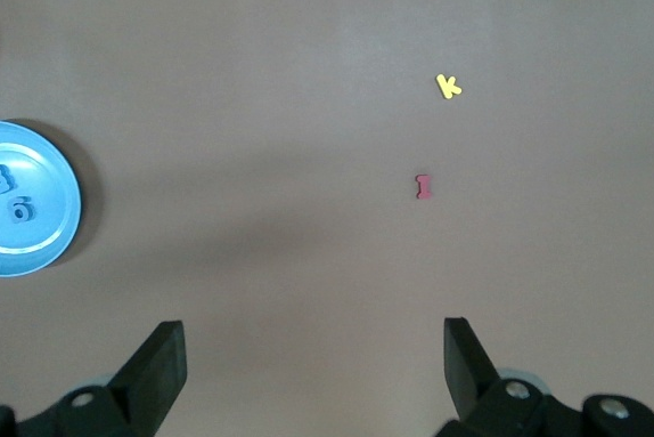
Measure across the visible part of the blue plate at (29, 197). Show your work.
Physical span ≈ 18.4 cm
Edges: (29, 129), (29, 272)
Span in the image = 272 - 129 = 143 px
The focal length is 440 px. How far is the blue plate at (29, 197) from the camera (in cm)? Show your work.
Distance = focal length · physical span / span in the image = 440 · 18.4 / 143 = 56.6 cm
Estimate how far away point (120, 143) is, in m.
0.563
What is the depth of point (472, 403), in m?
0.116
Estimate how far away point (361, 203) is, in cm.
59.0
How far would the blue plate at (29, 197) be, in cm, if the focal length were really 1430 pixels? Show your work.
Distance = focal length · physical span / span in the image = 1430 · 18.4 / 143 = 184.0 cm
